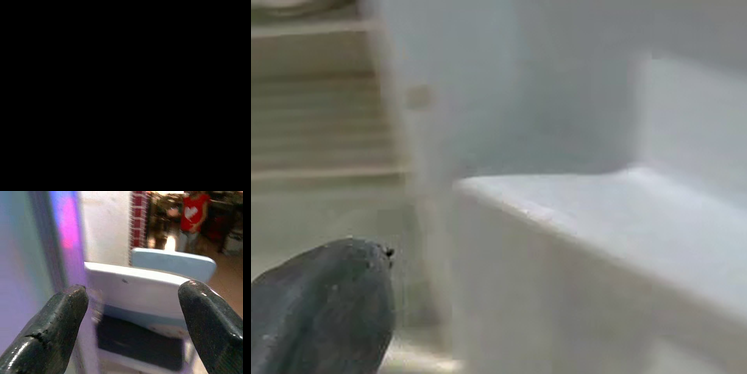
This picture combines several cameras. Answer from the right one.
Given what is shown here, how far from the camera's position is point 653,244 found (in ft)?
1.084

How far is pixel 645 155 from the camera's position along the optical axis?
0.374 meters

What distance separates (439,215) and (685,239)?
6.72 inches

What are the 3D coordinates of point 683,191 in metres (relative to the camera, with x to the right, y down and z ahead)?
(0.107, 0.003, 0.359)

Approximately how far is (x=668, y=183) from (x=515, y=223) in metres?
0.099

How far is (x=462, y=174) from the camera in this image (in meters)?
0.415

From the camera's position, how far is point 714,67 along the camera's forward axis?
0.319 metres

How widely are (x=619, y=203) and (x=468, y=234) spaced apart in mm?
116

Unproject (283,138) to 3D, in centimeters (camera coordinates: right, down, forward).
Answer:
(-25.7, -5.7, 78.9)

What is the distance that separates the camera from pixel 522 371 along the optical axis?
0.502 metres

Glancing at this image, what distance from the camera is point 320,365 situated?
0.242 feet

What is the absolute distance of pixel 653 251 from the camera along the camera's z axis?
0.327 meters

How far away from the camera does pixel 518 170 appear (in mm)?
405

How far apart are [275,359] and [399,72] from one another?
0.326 m

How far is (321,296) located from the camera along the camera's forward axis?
0.076 m

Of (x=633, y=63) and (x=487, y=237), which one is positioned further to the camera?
(x=487, y=237)

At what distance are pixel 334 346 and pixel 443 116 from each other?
326 millimetres

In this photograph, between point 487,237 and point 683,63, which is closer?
point 683,63

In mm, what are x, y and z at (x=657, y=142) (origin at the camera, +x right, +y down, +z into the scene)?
(92, -25, 364)
